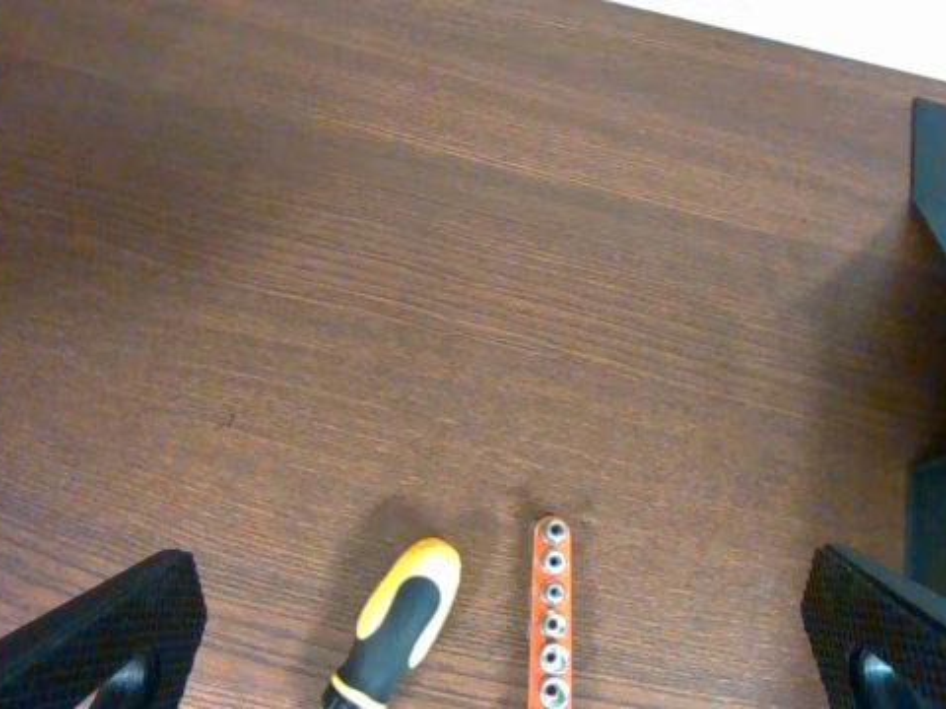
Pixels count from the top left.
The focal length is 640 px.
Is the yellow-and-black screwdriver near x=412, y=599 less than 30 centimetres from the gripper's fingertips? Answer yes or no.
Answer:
Yes.
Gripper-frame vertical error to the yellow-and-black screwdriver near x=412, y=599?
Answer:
Down 12.2 centimetres.
